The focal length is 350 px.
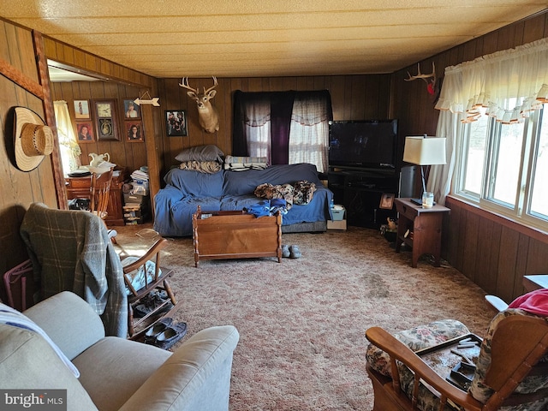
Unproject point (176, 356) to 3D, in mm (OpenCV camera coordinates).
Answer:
(-354, 550, 1267)

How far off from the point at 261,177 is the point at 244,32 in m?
2.62

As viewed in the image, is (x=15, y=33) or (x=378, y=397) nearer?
(x=378, y=397)

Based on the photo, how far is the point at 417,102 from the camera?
14.1 ft

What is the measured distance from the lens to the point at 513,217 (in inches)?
105

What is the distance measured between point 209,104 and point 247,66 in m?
0.92

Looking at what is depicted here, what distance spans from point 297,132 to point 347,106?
2.82ft

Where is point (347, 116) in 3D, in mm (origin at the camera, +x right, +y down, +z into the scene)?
(1141, -1395, 5422)

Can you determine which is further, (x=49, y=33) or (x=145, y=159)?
(x=145, y=159)

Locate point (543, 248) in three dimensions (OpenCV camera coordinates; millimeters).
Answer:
(1836, 295, 2371)

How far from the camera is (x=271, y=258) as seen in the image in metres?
3.86

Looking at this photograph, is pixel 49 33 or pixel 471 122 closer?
pixel 49 33

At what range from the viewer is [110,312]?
2.02 metres

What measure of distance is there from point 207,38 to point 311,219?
257cm

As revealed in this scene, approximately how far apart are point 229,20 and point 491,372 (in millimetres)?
2364

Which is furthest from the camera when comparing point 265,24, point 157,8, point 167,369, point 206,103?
point 206,103

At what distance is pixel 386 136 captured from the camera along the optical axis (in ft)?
15.4

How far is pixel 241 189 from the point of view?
16.6 ft

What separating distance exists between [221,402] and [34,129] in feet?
6.71

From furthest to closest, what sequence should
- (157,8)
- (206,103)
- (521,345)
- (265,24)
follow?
(206,103) → (265,24) → (157,8) → (521,345)

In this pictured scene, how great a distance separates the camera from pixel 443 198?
3.57 metres

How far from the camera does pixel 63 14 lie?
83.5 inches

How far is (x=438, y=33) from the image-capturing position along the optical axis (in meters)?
2.80
